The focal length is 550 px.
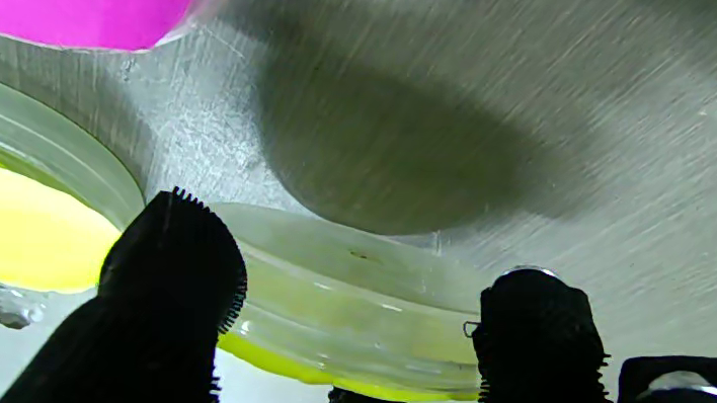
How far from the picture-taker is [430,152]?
153 millimetres

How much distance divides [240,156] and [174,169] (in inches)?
0.96

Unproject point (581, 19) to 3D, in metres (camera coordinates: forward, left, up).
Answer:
(0.110, -0.046, 0.037)

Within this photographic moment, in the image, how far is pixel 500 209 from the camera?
0.169 m

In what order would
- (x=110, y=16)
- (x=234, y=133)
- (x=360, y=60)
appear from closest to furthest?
(x=110, y=16) < (x=360, y=60) < (x=234, y=133)

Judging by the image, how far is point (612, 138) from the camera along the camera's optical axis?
0.136 m

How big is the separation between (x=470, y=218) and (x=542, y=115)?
5.1 cm

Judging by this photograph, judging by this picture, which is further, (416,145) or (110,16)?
(416,145)

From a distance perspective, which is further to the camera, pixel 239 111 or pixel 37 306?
pixel 37 306

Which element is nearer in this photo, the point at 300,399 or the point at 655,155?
the point at 655,155

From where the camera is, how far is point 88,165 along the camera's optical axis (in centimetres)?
16.6

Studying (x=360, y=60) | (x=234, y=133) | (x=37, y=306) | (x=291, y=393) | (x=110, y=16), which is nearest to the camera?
(x=110, y=16)

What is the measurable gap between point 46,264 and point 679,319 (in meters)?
0.239

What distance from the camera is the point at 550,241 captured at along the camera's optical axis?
0.591 feet

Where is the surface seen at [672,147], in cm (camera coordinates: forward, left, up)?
(13.5, -8.1, 1.4)

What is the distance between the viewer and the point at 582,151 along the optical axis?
0.463 feet

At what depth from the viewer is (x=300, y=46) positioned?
0.131 m

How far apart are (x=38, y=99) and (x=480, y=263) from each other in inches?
5.67

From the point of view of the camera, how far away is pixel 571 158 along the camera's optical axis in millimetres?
144

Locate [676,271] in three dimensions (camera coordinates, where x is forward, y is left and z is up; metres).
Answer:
(0.183, -0.114, -0.025)

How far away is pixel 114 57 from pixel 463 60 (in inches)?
3.29

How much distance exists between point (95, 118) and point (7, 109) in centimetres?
2.0

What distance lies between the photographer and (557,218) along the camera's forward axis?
16.8 cm
